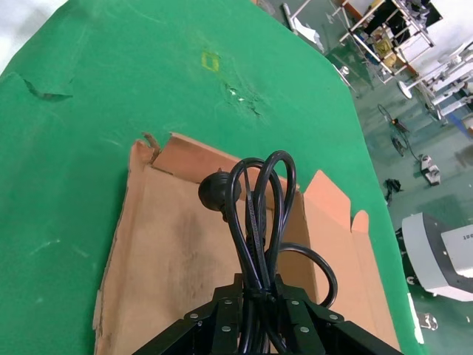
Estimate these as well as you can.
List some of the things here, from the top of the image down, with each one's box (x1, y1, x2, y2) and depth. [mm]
open cardboard box: [93, 134, 399, 355], 277 mm
white and gray machine: [421, 155, 440, 186], 3382 mm
white and gray machine: [401, 213, 473, 302], 1878 mm

